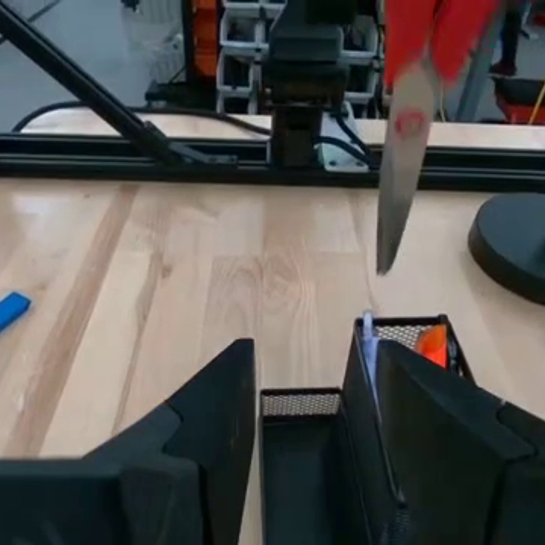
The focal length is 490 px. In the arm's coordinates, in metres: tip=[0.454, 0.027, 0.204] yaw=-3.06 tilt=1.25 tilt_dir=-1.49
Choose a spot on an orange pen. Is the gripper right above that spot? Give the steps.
Orange pen: pixel (430, 341)
Where the gripper would land: below the picture
Error right in the picture ~ 0.079 m
Error up in the picture ~ 0.107 m
Picture right, in the arm's axes = (cos(yaw), sin(yaw)) = (cos(-3.06), sin(-3.06)) = (-0.997, -0.082)
Picture up, in the arm's axes = (-sin(yaw), cos(yaw)) = (0.082, -0.997)
Move = error right * picture right + error up * picture up = 0.079 * (-0.997, -0.082) + 0.107 * (0.082, -0.997) = (-0.070, -0.113) m
New position = tip + move = (0.454, 0.027) + (-0.070, -0.113) = (0.384, -0.086) m
Length of the move = sqrt((-0.070)**2 + (-0.113)**2) = 0.133 m
Lined up (within 0.02 m)? 0.133 >= 0.02, so no
